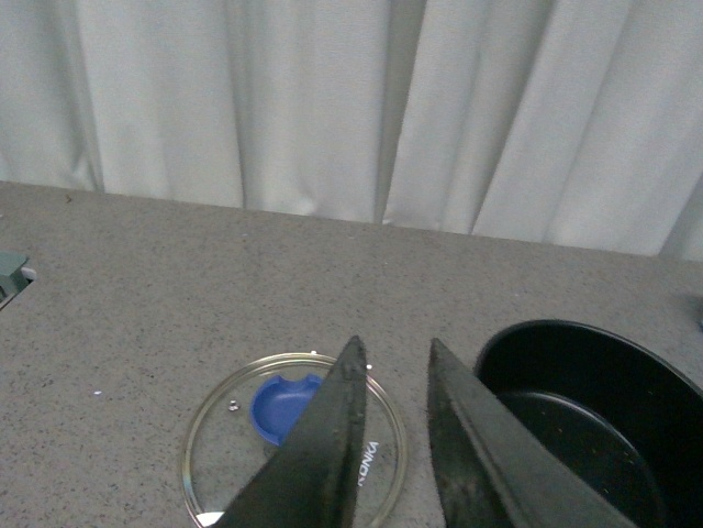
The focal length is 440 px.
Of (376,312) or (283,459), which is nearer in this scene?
(283,459)

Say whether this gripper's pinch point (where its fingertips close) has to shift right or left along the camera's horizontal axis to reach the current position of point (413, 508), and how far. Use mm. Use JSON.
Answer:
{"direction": "right", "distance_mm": 34}

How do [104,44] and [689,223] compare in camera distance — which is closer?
[104,44]

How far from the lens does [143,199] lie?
0.617 meters

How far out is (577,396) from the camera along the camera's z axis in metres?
0.374

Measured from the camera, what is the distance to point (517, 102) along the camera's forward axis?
1.647 feet

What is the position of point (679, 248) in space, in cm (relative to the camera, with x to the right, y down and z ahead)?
(47.1, -3.3, 62.2)

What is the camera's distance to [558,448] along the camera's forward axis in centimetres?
34.8

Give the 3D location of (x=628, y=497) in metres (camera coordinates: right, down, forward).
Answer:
(0.205, 0.167, 0.320)

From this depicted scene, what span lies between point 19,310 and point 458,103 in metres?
0.512

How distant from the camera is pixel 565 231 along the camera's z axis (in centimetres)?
59.9

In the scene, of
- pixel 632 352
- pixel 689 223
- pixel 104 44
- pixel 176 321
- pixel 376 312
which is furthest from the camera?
pixel 689 223

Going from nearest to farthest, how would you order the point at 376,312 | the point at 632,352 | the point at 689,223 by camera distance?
the point at 632,352 → the point at 376,312 → the point at 689,223

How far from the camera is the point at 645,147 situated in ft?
1.698

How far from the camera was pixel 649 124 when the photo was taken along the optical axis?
1.645ft

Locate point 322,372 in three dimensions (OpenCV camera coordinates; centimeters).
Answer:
(-2.6, 9.1, 39.6)

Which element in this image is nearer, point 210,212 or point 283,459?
point 283,459

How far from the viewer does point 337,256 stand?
21.42 inches

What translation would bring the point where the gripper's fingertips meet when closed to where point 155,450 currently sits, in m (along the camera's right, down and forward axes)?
(-0.156, 0.116, 0.223)

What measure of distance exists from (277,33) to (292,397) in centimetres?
39.7

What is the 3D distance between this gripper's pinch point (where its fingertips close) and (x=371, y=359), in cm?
31.9

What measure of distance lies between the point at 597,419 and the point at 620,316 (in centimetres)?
17.9

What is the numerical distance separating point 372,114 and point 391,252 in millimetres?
168

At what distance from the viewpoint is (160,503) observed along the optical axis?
0.296 m

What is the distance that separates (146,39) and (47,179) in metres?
0.274

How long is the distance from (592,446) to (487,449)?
1.153 ft

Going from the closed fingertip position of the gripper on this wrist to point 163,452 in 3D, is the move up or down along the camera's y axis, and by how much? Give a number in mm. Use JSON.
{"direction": "down", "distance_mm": 117}
